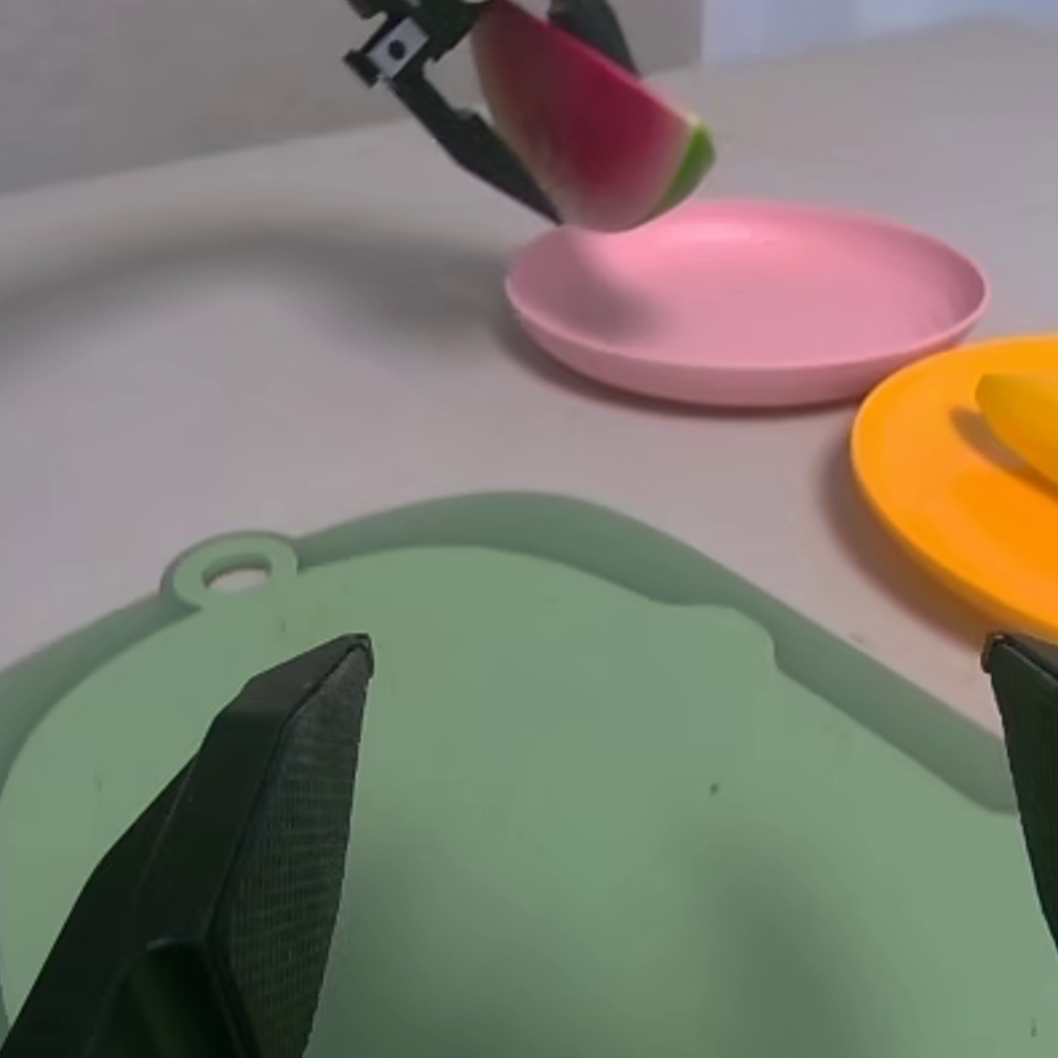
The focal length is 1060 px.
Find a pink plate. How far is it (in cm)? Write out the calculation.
Pixel: (741, 303)
Endpoints: (514, 304), (984, 304)
Size in pixels = 984 - 514 = 470 px
Real size: about 18.1 cm
Depth = focal length * real size / size in pixels = 1060 * 18.1 / 470 = 40.8 cm
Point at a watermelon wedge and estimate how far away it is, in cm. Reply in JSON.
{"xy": [615, 156], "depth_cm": 34.6}
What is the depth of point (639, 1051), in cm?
18.0
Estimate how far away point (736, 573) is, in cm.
29.7
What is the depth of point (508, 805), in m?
0.225
